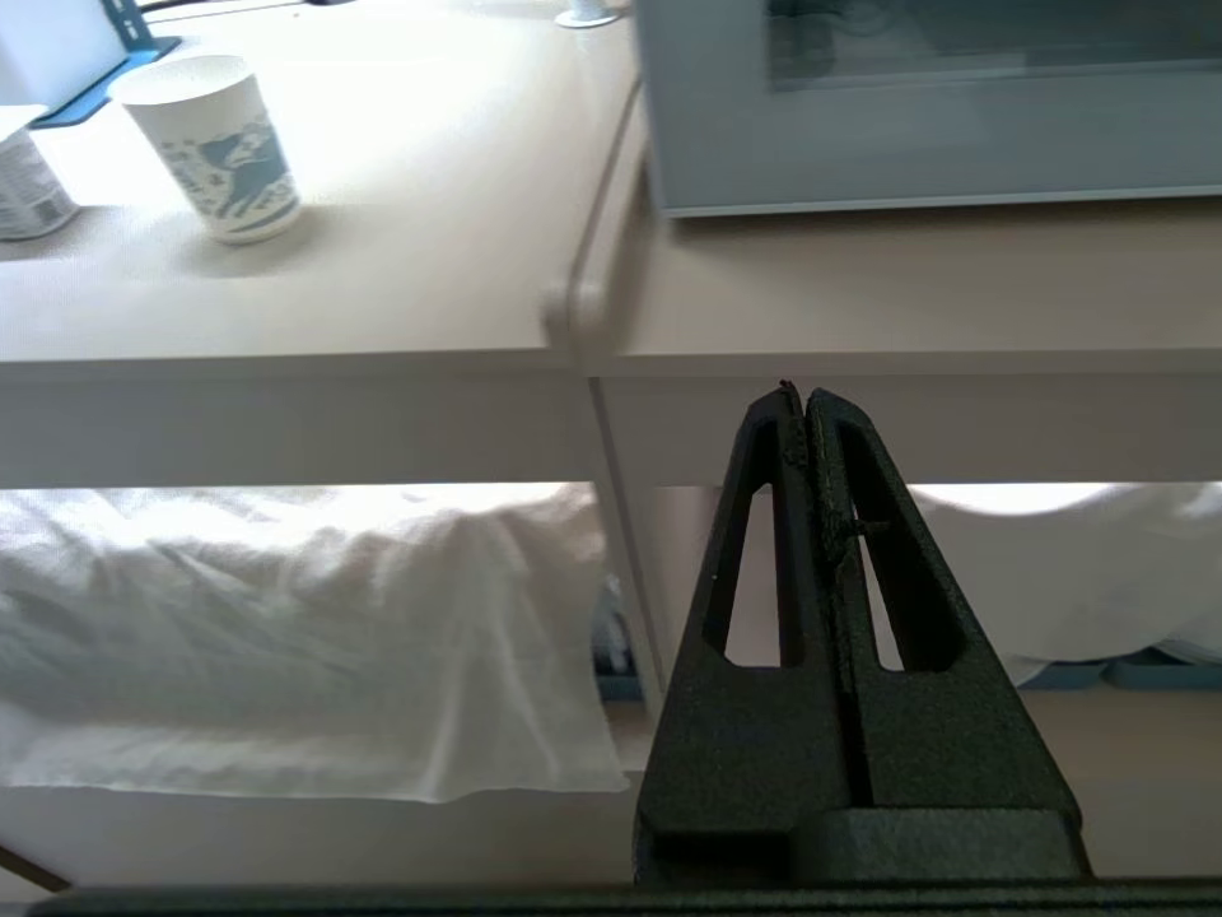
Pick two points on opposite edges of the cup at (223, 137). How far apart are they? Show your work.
True span ≈ 6.2 cm
Edges: (172, 175), (265, 107)
Span in pixels = sqrt((265 - 172)^2 + (175 - 107)^2) = 115 px
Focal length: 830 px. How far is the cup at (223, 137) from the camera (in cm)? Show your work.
Depth = focal length * true span / span in pixels = 830 * 6.2 / 115 = 44.7 cm
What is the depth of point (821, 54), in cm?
39.8
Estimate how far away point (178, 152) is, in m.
0.441
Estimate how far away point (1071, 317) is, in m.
0.399
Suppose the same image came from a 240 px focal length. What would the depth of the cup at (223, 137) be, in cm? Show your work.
Depth = focal length * true span / span in pixels = 240 * 6.2 / 115 = 12.9 cm
